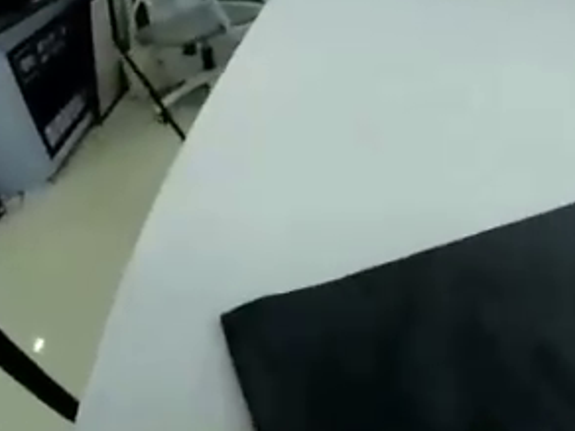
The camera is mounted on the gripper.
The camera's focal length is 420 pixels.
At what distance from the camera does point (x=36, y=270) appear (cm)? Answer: 134.8
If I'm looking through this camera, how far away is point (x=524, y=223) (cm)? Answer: 18.1
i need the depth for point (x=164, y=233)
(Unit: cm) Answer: 21.0
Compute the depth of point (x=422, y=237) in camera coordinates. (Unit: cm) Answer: 18.4
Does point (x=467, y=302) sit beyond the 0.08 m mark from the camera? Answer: Yes.
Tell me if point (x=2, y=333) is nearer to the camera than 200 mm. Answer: No.
